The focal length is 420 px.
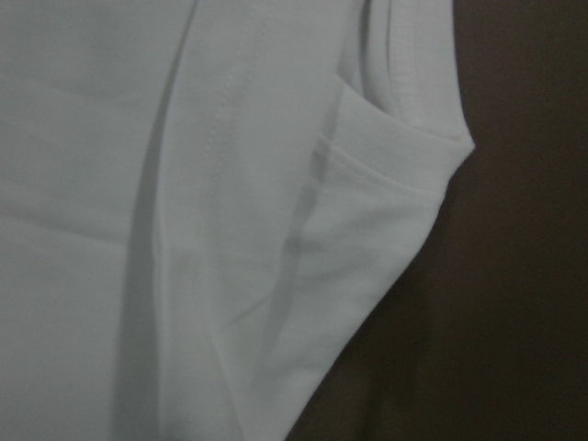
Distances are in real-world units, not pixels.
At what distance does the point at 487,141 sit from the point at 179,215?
0.121 m

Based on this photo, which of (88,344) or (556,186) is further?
(556,186)

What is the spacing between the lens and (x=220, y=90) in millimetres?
142

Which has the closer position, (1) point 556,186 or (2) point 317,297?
(2) point 317,297

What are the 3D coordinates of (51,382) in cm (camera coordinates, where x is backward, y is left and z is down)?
(-13.5, 7.8, 5.2)

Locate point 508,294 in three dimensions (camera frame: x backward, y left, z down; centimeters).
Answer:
(-17.2, -8.6, 3.1)

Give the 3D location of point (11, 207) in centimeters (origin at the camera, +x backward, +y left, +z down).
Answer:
(-13.1, 8.7, -0.4)

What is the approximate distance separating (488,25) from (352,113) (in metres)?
0.068

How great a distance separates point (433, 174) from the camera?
0.159 m

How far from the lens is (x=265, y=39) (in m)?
0.144

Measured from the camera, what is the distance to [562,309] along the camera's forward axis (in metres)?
0.178

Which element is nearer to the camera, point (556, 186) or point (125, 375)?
point (125, 375)

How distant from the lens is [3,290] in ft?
0.430

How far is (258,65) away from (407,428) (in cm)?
14.6

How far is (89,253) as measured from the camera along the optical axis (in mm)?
136

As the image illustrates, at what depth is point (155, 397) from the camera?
142 mm

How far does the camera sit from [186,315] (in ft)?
0.468

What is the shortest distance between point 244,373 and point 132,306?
0.146 feet

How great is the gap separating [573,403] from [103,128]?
21.6 cm

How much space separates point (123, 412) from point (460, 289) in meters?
0.130

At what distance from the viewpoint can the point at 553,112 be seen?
173 millimetres
